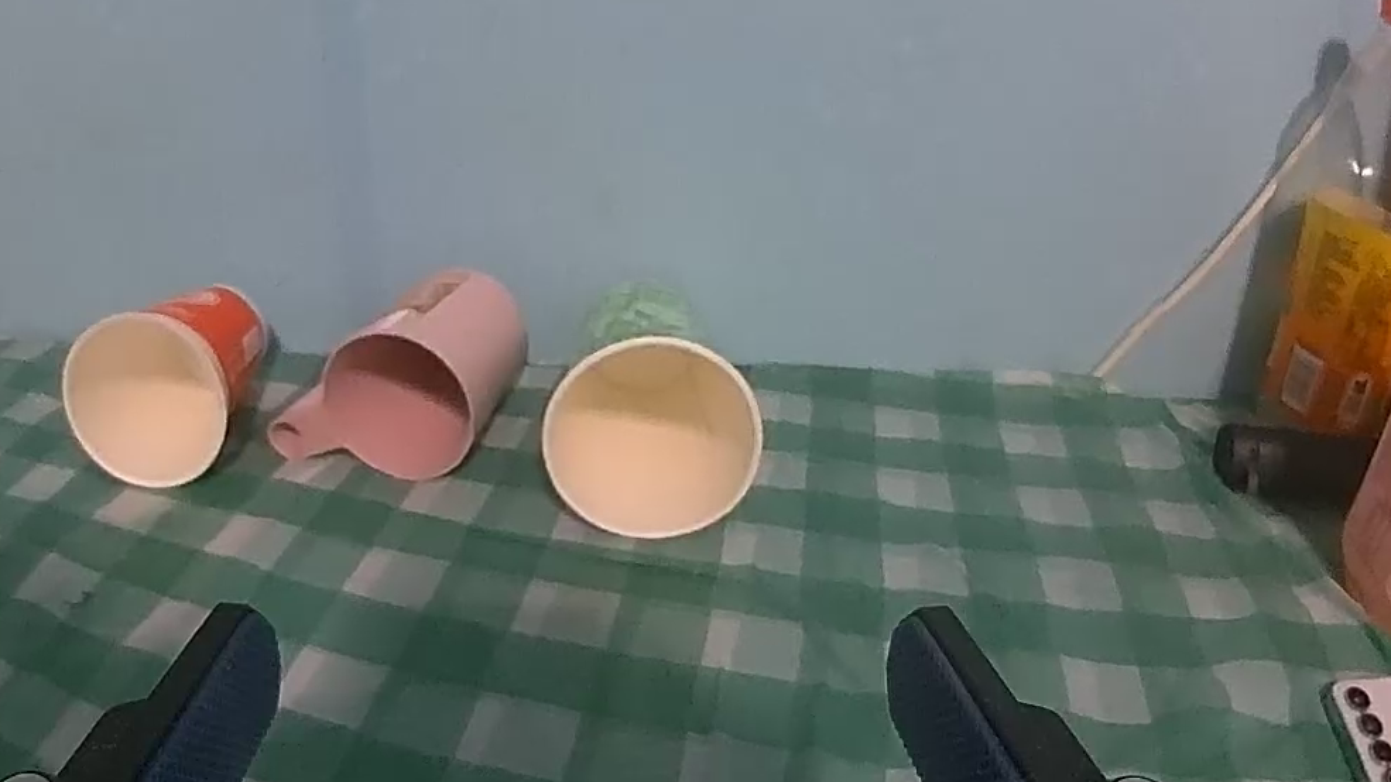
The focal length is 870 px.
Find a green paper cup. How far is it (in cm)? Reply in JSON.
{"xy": [653, 438], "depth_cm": 39.0}
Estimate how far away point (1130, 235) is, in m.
0.408
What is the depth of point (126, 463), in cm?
38.3
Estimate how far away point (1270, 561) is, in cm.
30.9
